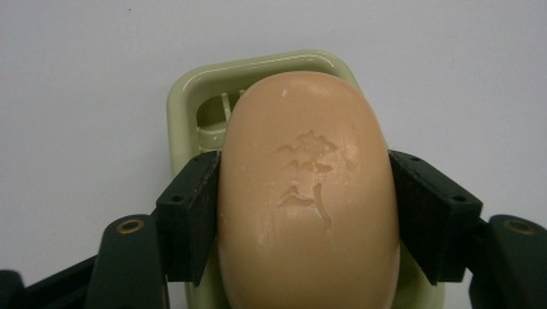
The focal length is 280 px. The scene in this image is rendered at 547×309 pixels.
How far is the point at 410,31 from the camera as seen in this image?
18.5 centimetres

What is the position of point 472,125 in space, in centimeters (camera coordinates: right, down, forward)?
(11.2, -1.6, 15.6)

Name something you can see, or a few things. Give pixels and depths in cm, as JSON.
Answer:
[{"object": "soap", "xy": [308, 193], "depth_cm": 7.5}]

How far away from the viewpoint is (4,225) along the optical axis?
128 mm

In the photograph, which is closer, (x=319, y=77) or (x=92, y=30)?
(x=319, y=77)

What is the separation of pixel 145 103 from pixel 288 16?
0.360ft

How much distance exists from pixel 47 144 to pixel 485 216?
22.4 centimetres

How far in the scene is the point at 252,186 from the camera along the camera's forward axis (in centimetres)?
7.8

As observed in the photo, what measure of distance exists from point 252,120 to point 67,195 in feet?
0.356

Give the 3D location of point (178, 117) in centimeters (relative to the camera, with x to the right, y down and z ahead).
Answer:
(-4.0, -1.6, 11.8)

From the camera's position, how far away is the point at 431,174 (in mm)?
80

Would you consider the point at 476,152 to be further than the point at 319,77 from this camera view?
Yes

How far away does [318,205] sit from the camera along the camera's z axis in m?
0.074

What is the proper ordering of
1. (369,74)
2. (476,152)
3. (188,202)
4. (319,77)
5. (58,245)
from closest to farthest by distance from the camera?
(188,202) → (319,77) → (58,245) → (476,152) → (369,74)

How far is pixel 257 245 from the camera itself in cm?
7.3

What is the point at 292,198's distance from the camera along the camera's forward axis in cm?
7.5

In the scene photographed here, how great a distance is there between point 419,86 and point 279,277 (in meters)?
0.147

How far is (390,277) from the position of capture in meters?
0.076
